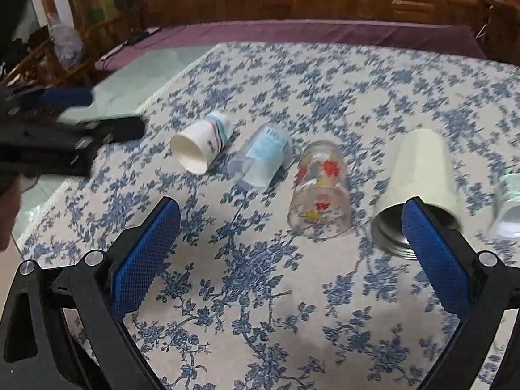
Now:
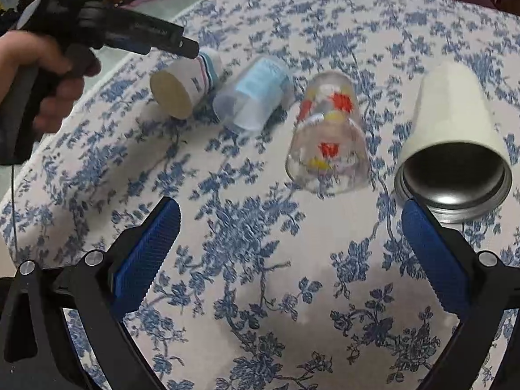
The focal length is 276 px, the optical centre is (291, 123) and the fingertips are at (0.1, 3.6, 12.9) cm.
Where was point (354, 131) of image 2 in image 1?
[340, 191]
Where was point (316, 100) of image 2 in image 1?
[310, 166]
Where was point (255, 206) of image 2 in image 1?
[263, 248]
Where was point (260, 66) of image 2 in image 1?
[265, 135]
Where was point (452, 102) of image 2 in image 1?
[416, 169]
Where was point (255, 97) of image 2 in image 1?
[261, 160]
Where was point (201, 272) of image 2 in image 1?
[221, 299]
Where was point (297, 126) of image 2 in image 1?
[296, 188]
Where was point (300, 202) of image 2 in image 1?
[299, 246]
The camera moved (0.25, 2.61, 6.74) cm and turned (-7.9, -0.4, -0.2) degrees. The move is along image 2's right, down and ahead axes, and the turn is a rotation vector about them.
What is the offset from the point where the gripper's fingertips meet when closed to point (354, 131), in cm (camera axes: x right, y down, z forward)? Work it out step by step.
In image 1: (340, 191)
Lens distortion: too large to triangulate
Depth: about 21.0 cm
Right of the camera = (x - centre x) * depth / focal length = (354 - 291) * 21.0 / 276 = 4.8 cm
Down from the camera = (y - centre y) * depth / focal length = (131 - 123) * 21.0 / 276 = 0.6 cm
Offset = (right, down, depth) - fingertips = (4.8, 0.6, 21.0) - (0.1, 3.6, 12.9) = (4.7, -3.0, 8.1) cm
Between the fingers? no
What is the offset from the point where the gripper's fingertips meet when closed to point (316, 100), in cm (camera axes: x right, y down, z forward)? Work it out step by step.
In image 1: (310, 166)
Lens distortion: small
With the camera's turn undone = (310, 166) rotated by (7.9, 0.4, 0.2) degrees = (312, 128)
Shift in y = 128 - 100 = 28 px
Pixels from centre = 128 - 123 = 5 px
Depth = (focal length * move down - pixels from centre * move ahead) / shift = (276 * 2.61 - 5 * 6.74) / 28 = (720.36 - 33.7) / 28 = 686.66 / 28 = 24.5 cm
Right of the camera = (x - centre x) * depth / focal length = (316 - 291) * 24.5 / 276 = 2.2 cm
Down from the camera = (y - centre y) * depth / focal length = (100 - 123) * 24.5 / 276 = -2.0 cm
Offset = (right, down, depth) - fingertips = (2.2, -2.0, 24.5) - (0.1, 3.6, 12.9) = (2.1, -5.6, 11.6) cm
Between the fingers? no
